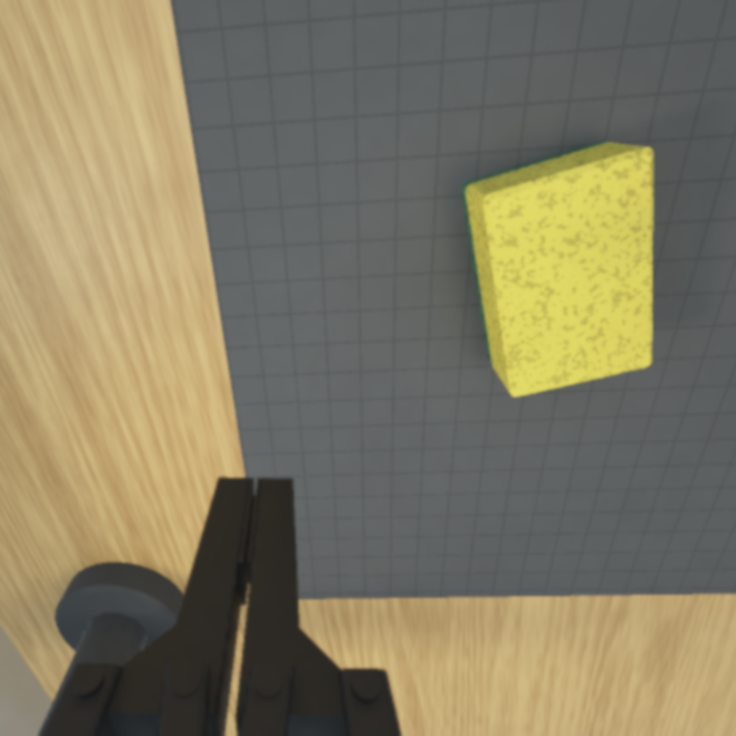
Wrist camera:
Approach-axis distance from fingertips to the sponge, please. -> 105 mm
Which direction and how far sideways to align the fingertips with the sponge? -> Right 116 mm
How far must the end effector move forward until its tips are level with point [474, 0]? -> 149 mm
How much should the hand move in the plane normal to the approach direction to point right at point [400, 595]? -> Right 79 mm; down 228 mm
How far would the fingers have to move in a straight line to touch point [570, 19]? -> 216 mm
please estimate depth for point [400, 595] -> 349 mm
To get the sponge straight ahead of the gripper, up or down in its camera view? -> Up
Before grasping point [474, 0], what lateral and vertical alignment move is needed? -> Right 77 mm; up 113 mm
